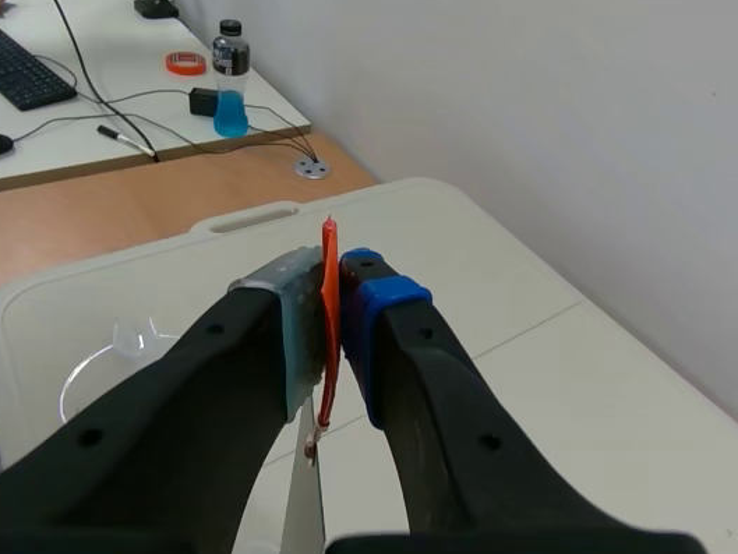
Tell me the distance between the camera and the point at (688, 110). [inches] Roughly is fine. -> 23
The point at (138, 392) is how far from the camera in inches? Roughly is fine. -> 3
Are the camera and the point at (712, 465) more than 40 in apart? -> no
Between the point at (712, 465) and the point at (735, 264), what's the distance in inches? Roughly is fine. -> 9
